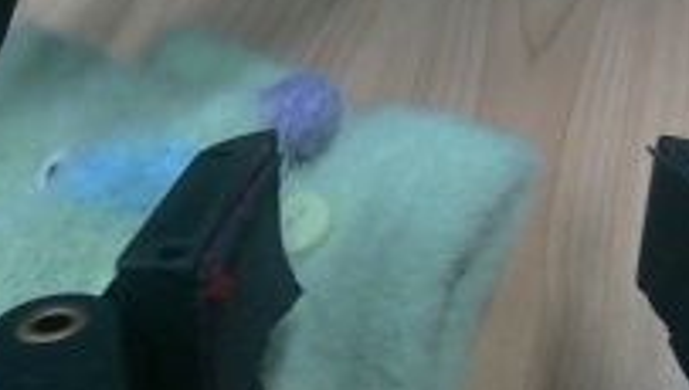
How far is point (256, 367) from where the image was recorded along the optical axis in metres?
0.087

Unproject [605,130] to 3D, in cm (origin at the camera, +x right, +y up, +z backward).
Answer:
(5.8, 1.4, -15.8)

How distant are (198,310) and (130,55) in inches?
6.27

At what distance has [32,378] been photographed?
0.207 feet

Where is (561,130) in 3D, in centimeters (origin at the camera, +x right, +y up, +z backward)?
(4.9, 1.4, -16.1)

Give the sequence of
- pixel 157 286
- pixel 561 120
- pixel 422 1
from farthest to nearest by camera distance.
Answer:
pixel 422 1, pixel 561 120, pixel 157 286

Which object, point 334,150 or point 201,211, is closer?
point 201,211

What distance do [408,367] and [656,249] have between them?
0.144 feet

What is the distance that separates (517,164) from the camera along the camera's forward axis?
0.149 m

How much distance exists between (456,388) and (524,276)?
0.027 m

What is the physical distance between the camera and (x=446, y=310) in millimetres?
127

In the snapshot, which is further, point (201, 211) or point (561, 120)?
point (561, 120)

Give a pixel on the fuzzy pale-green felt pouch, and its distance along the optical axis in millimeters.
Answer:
[392,252], 131 millimeters

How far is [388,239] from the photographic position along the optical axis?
13.3 centimetres

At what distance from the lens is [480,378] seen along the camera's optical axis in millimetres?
134

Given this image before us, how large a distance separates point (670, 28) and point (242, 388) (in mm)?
139

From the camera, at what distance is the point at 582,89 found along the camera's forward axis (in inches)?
6.53

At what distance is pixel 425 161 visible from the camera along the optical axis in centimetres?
14.2
